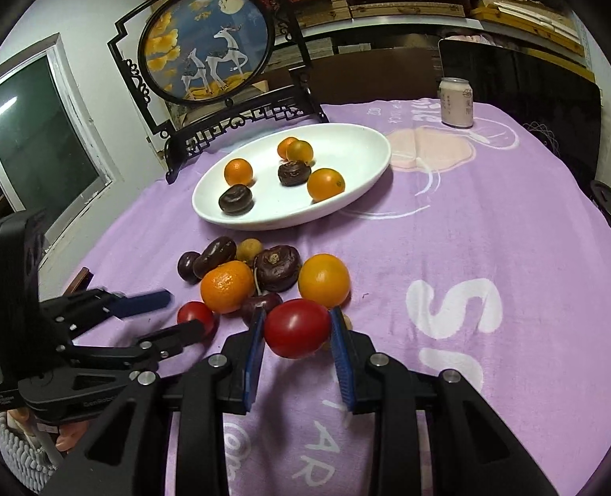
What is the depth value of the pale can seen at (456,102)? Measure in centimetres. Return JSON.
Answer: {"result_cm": 30.5}
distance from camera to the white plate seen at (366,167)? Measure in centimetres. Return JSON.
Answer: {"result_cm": 27.6}
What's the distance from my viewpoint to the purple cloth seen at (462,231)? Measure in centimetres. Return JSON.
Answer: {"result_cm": 17.9}
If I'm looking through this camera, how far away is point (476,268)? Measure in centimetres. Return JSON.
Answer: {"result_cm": 15.0}
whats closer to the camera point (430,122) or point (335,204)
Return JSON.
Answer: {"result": "point (335,204)"}
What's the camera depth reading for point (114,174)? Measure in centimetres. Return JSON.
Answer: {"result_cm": 103.6}
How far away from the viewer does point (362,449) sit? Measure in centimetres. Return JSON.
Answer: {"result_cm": 9.4}
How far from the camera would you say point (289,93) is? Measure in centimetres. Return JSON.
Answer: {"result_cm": 47.1}
